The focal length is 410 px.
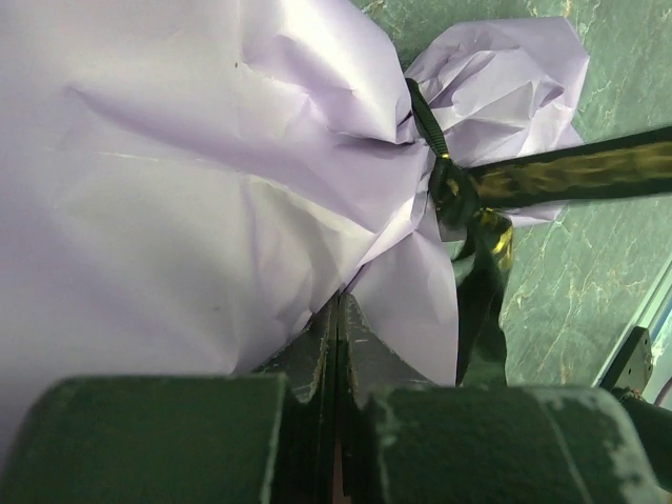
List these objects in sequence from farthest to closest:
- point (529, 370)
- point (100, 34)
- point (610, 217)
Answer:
1. point (610, 217)
2. point (529, 370)
3. point (100, 34)

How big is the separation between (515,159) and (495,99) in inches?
1.24

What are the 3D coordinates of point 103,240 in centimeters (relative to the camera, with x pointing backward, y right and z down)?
(-12.3, -6.9, -0.3)

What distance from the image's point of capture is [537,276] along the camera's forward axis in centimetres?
27.6

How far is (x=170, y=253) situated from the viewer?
0.128 meters

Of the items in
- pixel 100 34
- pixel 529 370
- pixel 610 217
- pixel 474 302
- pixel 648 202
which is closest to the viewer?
pixel 100 34

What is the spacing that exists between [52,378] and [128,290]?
0.106 ft

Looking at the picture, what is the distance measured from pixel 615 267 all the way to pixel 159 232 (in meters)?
0.374

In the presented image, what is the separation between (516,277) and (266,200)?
0.636 feet

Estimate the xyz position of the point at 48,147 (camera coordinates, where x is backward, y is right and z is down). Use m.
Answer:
(-0.117, -0.081, -0.030)

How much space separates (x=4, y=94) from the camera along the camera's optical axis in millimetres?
110

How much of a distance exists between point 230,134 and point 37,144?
2.09 inches

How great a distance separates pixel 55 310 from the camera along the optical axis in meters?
0.120

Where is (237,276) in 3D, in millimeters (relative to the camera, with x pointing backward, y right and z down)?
(-130, -31, 8)

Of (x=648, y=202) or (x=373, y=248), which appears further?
(x=648, y=202)

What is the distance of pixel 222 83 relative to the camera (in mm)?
118

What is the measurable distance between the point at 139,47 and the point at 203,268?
0.215 feet

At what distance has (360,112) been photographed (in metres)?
0.119

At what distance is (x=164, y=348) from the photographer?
0.425 ft

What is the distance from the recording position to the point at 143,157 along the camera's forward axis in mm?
124

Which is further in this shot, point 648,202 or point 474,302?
point 648,202

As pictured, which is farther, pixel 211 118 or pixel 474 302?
pixel 474 302

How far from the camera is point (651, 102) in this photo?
35.0 centimetres
